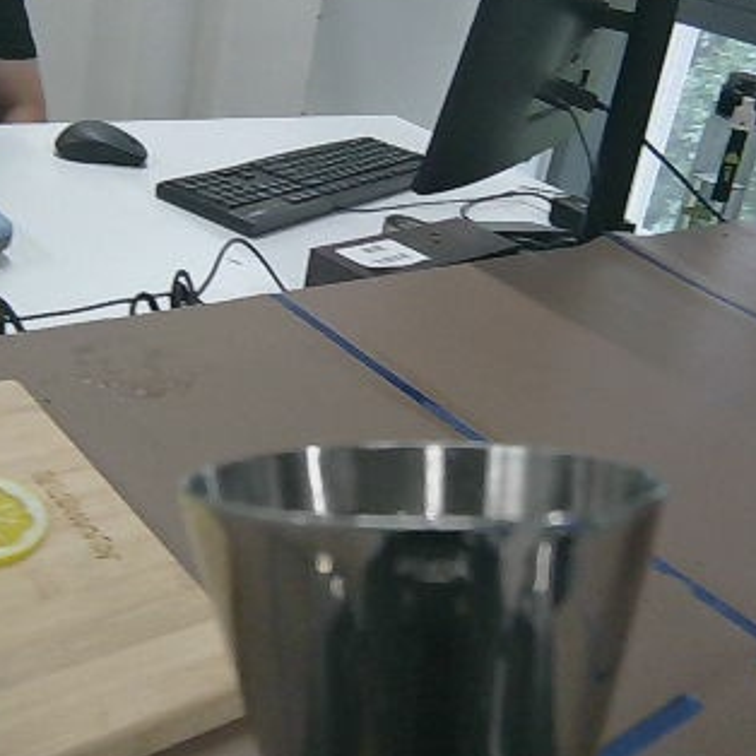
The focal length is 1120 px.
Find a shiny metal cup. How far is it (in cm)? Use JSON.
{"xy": [424, 603], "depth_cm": 9.6}
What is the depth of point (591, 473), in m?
0.143
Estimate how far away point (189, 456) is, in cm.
58.5
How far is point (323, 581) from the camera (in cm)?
9.8
